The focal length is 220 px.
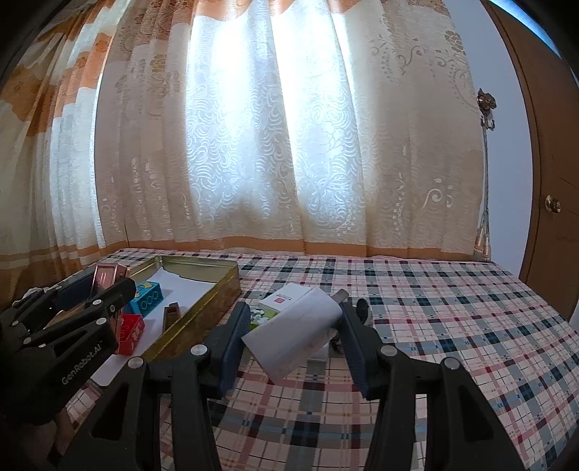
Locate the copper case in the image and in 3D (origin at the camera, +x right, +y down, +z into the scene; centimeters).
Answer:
(107, 277), at (-15.2, 2.3, 13.5)

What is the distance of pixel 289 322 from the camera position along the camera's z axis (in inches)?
3.81

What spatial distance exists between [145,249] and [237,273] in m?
0.449

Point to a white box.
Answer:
(293, 333)

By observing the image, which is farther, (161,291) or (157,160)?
(157,160)

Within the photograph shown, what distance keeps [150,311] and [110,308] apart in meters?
0.209

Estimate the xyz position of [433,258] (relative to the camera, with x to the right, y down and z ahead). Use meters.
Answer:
(0.347, 0.022, 0.467)

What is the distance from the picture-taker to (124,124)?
0.461 m

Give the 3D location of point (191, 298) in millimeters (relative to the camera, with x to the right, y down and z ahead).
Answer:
(-163, 79, 331)

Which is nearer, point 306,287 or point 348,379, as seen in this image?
point 348,379

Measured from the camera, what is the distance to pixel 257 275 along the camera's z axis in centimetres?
43.2

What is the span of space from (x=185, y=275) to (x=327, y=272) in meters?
0.280

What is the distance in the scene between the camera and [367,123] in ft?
1.334

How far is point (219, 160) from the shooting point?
49.8 centimetres

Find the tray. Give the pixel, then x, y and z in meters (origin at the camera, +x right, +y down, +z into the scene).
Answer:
[217, 304], at (-0.100, 0.074, 0.282)

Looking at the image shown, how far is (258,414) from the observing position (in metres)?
0.153

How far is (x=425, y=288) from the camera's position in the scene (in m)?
0.345

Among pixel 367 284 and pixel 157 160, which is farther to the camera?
pixel 157 160

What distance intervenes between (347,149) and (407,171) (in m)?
0.140

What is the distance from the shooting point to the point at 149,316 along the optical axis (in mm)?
274
